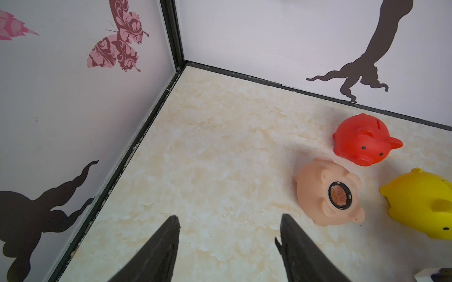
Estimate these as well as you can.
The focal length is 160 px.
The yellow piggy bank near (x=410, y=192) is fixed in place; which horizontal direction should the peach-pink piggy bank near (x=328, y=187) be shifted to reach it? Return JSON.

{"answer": "right"}

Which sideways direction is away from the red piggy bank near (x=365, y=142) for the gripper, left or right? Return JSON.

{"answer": "left"}

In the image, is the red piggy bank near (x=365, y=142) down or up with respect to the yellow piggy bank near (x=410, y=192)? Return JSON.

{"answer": "up"}

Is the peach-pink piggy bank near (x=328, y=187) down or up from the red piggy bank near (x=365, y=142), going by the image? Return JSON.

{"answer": "down"}

